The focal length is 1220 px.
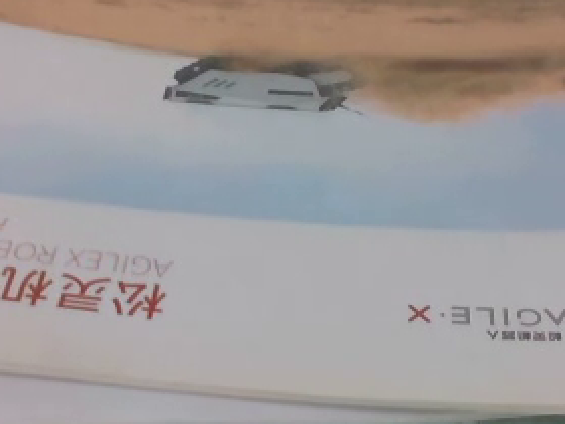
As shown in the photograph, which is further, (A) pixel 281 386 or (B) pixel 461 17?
(B) pixel 461 17

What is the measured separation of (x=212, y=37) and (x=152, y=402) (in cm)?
15.7

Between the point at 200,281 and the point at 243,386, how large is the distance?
0.04 metres

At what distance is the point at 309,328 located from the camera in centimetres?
29.5

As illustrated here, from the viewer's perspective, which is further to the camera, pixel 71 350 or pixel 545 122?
pixel 545 122

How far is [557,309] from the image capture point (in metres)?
0.29

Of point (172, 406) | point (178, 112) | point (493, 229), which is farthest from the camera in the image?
point (178, 112)

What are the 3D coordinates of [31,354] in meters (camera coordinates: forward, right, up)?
(0.291, -0.060, -0.034)

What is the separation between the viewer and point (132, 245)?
32.2 cm

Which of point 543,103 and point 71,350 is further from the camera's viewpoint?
point 543,103

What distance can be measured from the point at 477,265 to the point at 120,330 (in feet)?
0.30

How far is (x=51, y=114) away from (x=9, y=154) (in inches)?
0.88

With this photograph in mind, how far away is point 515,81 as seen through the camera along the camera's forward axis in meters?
0.38

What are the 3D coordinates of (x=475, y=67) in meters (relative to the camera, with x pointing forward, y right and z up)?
(0.382, 0.059, 0.044)

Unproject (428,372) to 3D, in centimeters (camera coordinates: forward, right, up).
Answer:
(28.2, 3.4, -3.7)

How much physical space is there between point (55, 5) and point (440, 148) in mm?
148

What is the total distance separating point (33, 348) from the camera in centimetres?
29.3

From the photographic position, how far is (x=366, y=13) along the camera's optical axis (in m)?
0.41

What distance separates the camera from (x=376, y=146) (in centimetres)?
35.4

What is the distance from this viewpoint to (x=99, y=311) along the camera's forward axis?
302mm

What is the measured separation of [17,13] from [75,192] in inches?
3.96

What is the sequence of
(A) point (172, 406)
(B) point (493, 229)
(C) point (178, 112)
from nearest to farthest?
(A) point (172, 406)
(B) point (493, 229)
(C) point (178, 112)

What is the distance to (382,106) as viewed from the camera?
36.9 centimetres
